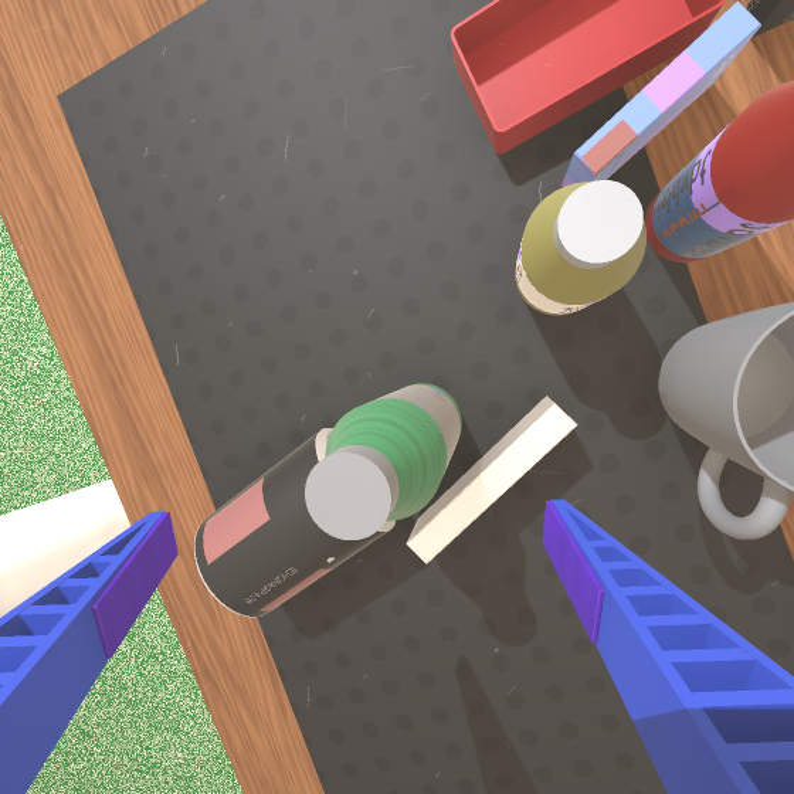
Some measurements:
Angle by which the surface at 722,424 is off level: 89 deg
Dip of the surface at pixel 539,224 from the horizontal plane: 60 deg
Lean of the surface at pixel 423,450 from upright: 22 deg
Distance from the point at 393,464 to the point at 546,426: 119 mm
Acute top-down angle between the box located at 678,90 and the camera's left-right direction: 41 deg
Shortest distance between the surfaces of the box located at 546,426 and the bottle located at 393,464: 17 mm
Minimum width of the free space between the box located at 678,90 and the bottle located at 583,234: 14 mm
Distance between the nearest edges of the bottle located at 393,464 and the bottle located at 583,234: 75 mm
